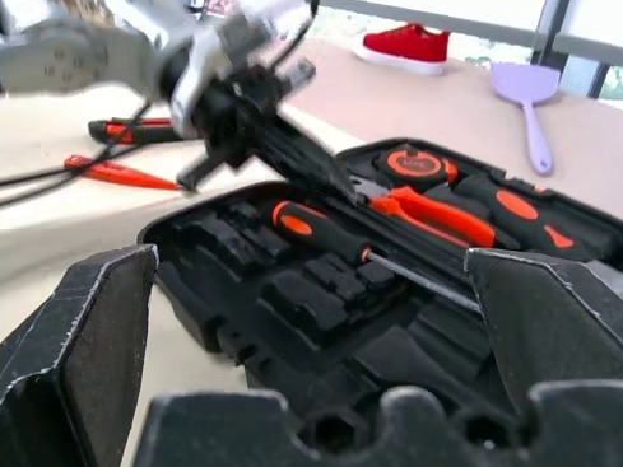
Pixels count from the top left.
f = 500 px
Comparing how far the spot at pixel <208, 311> and the spot at pixel <424, 55> are from the camera, the farther is the spot at pixel <424, 55>.
From the lens, the spot at pixel <586, 135> is about 57.5 centimeters away.
The spot at pixel <543, 111> appears at a camera distance of 64.2 centimeters.
Along the camera's viewing axis, the spot at pixel <494, 224> is 35.9 centimeters out.
